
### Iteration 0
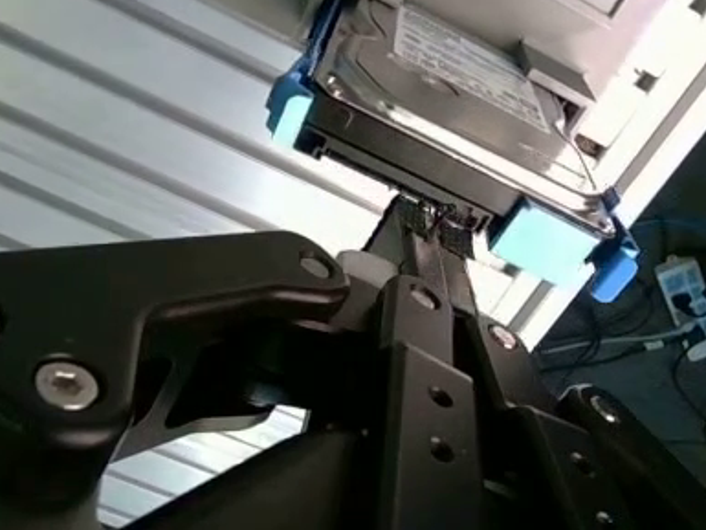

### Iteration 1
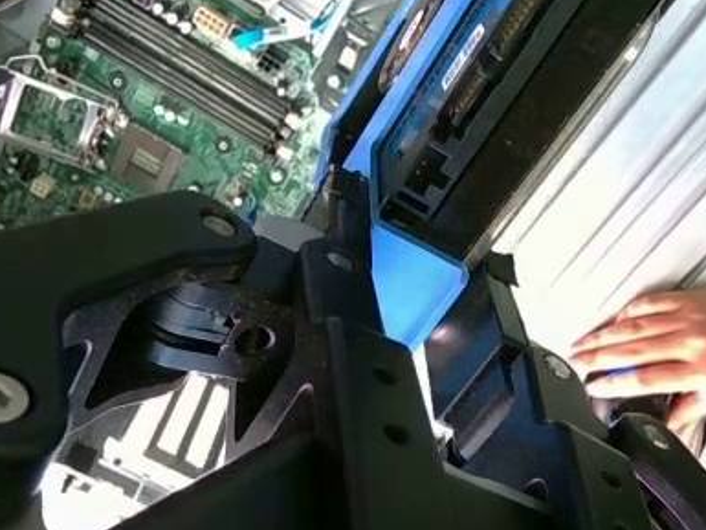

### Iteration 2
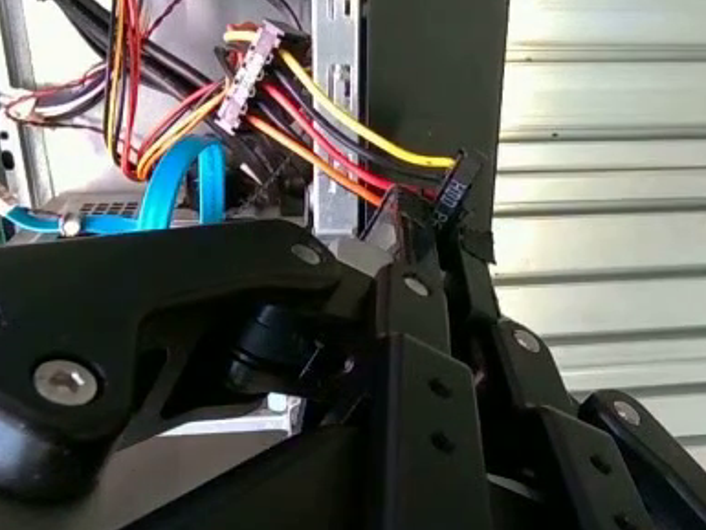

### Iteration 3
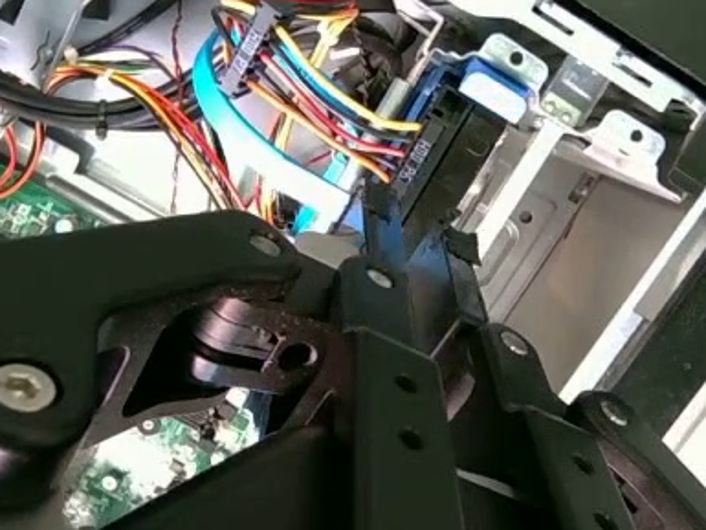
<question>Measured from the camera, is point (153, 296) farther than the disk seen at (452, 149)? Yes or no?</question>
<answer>No</answer>
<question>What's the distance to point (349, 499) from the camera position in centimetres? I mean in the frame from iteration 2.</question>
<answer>The camera sees point (349, 499) at a depth of 7.9 cm.</answer>
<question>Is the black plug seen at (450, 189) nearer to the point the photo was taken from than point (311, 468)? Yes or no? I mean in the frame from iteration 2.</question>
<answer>No</answer>
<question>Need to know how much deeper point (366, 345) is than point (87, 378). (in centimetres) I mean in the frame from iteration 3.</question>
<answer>Behind point (87, 378), at a greater camera distance, sits point (366, 345), by 2.3 cm.</answer>
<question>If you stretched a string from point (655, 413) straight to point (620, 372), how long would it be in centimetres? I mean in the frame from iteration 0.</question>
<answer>Straight-line distance, point (655, 413) to point (620, 372): 13.4 cm.</answer>
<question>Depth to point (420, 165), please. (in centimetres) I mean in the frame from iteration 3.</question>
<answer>Point (420, 165) sits 19.1 cm from the camera.</answer>
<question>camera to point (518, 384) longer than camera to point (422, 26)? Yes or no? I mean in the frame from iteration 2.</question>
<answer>No</answer>
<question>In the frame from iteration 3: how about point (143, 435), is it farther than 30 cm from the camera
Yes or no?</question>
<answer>Yes</answer>
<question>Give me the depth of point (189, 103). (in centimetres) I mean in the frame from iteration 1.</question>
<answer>Point (189, 103) appears at a camera distance of 47.2 cm.</answer>
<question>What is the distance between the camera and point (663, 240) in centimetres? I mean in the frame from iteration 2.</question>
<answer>From the lens, point (663, 240) is about 41.4 cm away.</answer>
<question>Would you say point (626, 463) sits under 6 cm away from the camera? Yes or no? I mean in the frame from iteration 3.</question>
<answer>No</answer>
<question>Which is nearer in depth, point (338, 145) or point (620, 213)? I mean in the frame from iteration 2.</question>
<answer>Of the two, point (338, 145) and point (620, 213), the one nearest the camera is point (338, 145).</answer>
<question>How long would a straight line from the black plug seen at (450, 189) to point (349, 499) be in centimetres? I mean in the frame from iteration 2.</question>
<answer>The real-world distance between the black plug seen at (450, 189) and point (349, 499) is approximately 10.2 cm.</answer>
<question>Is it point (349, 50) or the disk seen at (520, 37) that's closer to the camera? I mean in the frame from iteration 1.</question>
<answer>For point (349, 50) versus the disk seen at (520, 37), closer to the camera is the disk seen at (520, 37).</answer>
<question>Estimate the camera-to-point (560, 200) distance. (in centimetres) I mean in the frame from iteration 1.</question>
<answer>In camera coordinates, point (560, 200) has a depth of 49.9 cm.</answer>
